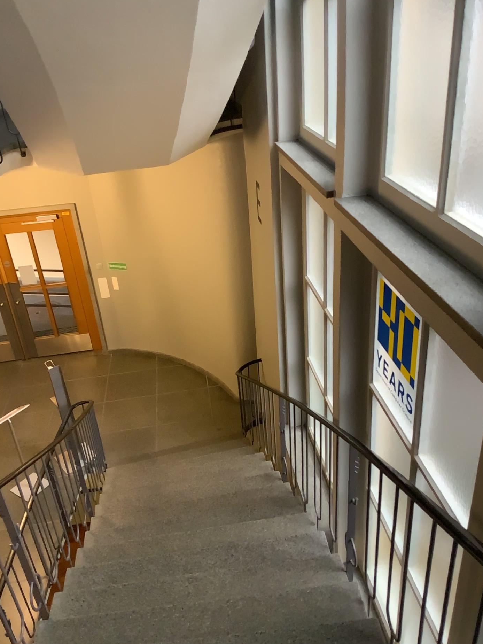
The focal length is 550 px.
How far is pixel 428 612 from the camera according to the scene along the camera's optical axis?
2.03 m

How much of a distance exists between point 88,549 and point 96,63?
9.79 ft

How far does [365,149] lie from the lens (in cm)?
281

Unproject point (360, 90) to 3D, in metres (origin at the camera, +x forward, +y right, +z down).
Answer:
(2.66, 0.58, -1.13)

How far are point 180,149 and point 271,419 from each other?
2.46 meters

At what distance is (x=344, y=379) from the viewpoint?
142 inches

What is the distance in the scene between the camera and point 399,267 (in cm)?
210

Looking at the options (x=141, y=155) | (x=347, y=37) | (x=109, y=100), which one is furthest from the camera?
(x=141, y=155)

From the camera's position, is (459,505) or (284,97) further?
(284,97)

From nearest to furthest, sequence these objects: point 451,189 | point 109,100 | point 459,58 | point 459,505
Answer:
point 459,58 < point 451,189 < point 459,505 < point 109,100

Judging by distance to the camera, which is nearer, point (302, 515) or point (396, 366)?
point (396, 366)

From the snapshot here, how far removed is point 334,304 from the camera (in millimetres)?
3756

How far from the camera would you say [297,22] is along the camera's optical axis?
12.9 feet

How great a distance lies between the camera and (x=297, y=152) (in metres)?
4.19

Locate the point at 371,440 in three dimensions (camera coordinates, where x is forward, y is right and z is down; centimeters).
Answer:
(339, 79, 72)

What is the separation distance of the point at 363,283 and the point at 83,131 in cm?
219

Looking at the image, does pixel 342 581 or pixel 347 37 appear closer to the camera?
pixel 347 37

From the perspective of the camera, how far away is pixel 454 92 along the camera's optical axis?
1990 millimetres

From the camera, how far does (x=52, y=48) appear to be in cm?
265

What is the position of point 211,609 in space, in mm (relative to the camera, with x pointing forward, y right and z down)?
(2789, -150, 1439)

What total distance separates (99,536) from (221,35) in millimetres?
3322

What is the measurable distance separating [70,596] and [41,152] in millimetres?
3226

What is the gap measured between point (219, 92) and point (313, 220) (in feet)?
3.67
